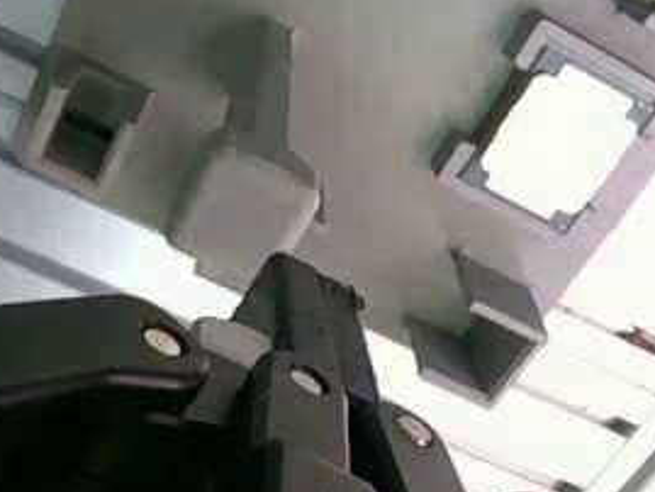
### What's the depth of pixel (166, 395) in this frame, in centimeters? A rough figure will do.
Approx. 10 centimeters

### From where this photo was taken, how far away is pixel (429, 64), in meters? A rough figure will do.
Approx. 0.35 meters

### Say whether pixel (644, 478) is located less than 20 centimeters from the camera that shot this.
Nope

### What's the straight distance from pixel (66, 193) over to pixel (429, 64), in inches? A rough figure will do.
Approx. 6 inches

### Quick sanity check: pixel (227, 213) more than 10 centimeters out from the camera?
Yep

